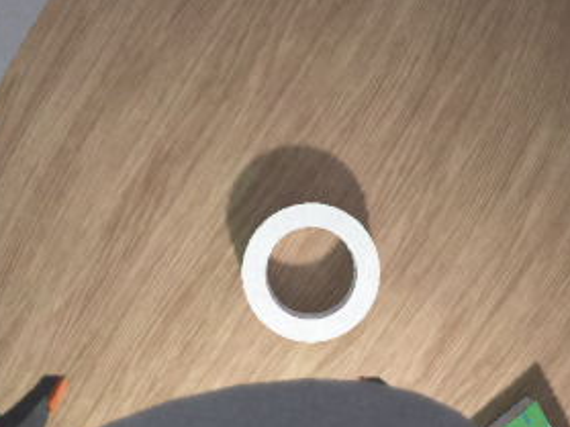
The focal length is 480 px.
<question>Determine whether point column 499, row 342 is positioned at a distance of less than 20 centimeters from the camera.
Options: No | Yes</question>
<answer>No</answer>
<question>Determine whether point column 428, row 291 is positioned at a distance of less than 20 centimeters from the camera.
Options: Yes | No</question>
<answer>No</answer>
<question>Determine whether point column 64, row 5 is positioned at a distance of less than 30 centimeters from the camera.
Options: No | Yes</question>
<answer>No</answer>
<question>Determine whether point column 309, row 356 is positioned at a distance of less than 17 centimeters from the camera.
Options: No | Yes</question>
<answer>No</answer>
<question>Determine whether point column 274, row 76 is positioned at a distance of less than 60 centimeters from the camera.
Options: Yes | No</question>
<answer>Yes</answer>
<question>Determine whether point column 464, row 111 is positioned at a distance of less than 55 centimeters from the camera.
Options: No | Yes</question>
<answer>Yes</answer>
